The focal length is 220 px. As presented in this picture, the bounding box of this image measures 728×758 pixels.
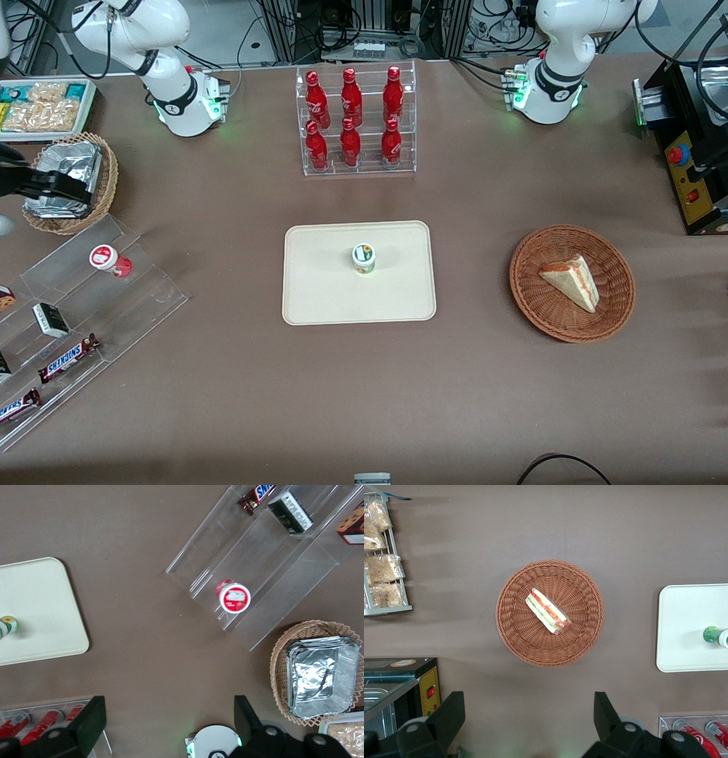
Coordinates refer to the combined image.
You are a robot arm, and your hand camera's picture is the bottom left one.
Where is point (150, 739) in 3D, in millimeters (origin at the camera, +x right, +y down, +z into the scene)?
(-116, 392, 725)

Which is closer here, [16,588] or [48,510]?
[48,510]

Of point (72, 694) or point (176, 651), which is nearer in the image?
point (176, 651)

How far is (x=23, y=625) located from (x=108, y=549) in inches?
12.79

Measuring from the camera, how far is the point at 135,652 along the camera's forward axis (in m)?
0.62

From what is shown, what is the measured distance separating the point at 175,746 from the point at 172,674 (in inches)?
11.02

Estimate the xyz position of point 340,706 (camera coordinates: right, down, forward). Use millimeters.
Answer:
(417, 225, 579)

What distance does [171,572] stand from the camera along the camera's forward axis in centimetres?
55.0

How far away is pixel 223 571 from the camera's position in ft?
1.79

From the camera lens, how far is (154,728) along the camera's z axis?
0.71 meters

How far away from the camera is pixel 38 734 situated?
577 mm

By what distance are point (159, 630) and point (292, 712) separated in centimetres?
41.8

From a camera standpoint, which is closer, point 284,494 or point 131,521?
point 284,494

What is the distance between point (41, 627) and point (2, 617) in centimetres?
9.6

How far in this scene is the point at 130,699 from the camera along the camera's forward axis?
0.68 m

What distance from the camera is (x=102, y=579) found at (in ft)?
1.83

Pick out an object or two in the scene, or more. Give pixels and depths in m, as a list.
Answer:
- tray (40, 610): 0.584 m
- gum (7, 627): 0.561 m

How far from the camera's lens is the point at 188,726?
2.315 feet
